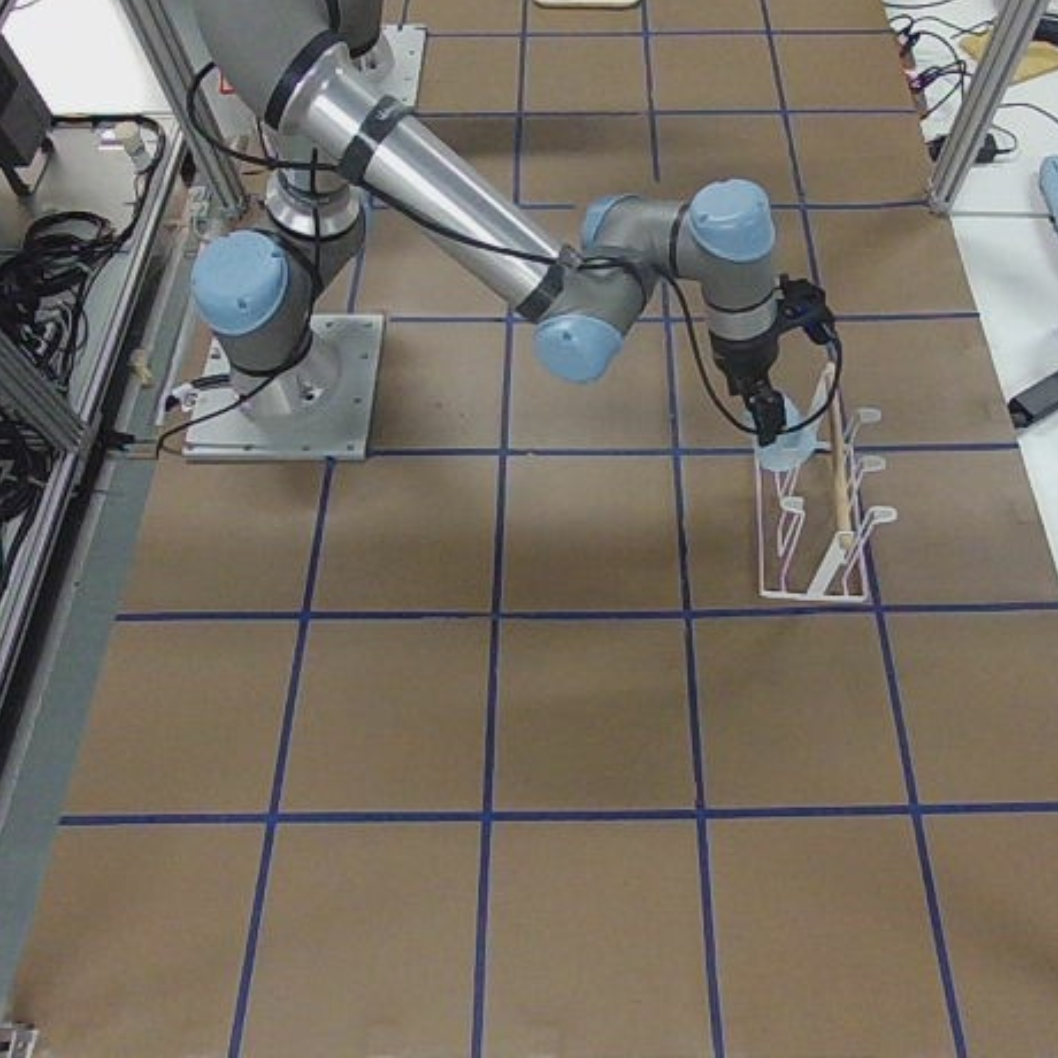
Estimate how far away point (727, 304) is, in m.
0.856
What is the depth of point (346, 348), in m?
1.250
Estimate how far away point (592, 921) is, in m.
0.892
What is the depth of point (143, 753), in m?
0.980
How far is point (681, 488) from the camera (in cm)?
114.9
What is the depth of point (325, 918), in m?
0.897
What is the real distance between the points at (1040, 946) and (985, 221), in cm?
116.0
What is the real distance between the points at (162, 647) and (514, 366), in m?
0.597
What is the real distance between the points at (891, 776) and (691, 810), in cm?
23.2
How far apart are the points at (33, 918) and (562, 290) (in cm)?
85.3
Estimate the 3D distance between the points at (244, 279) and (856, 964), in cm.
102.2
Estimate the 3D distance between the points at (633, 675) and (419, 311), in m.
0.653
